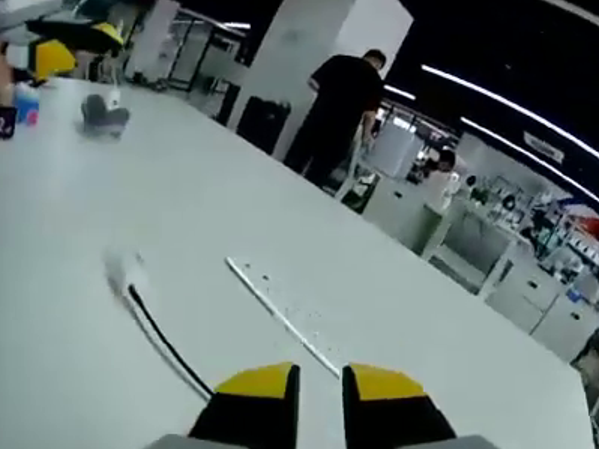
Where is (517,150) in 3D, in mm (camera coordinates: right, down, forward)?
(3836, -1330, 4561)

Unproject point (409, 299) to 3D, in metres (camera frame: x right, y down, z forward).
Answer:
(0.228, 0.158, 0.624)

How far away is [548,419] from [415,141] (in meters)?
2.323

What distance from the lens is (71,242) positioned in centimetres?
35.4

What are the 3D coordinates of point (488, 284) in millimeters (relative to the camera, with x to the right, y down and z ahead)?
(1117, 357, 1620)

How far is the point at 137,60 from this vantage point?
5.824 metres

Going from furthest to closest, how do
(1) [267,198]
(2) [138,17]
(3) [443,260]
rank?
(2) [138,17] → (3) [443,260] → (1) [267,198]

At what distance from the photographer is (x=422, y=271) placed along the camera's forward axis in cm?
81.4

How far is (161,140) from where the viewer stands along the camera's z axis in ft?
3.083

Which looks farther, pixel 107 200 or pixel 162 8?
pixel 162 8

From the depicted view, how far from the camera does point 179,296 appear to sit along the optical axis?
1.218 feet

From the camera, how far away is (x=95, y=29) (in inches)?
8.65

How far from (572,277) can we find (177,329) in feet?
10.496

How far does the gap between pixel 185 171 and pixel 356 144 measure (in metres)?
1.953

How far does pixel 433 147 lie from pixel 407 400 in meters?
5.883

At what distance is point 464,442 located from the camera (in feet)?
0.181

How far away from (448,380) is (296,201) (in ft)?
2.080

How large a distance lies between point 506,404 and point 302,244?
0.514m

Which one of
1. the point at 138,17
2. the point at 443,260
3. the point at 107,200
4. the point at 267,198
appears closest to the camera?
the point at 107,200

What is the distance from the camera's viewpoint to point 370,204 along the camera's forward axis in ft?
8.041

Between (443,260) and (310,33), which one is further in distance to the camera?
(310,33)

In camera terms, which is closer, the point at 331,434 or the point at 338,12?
the point at 331,434

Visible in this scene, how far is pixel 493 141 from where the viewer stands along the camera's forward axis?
15.641ft
